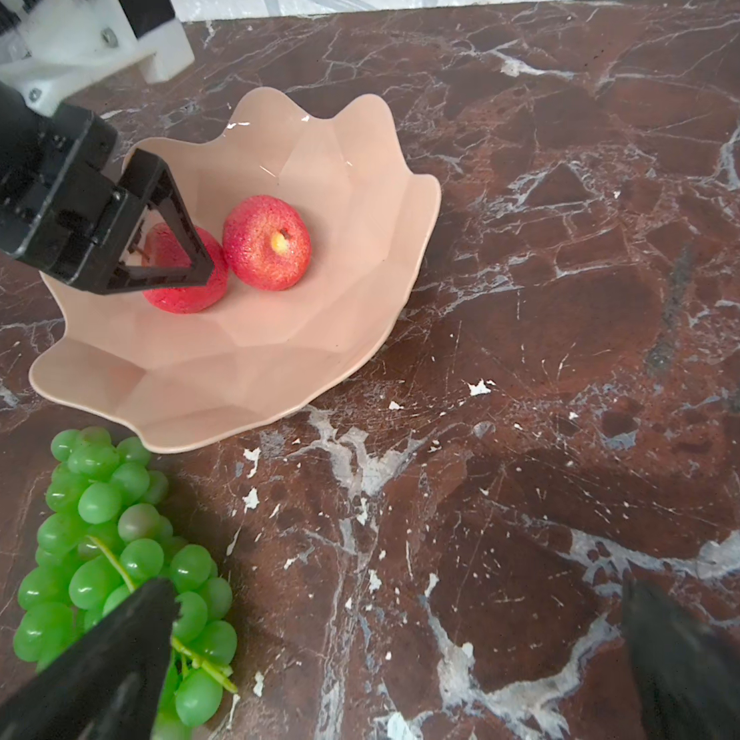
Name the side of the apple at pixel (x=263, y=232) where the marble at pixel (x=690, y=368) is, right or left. Right.
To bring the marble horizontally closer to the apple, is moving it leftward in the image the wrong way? No.
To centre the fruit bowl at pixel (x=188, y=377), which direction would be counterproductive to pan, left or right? Right.
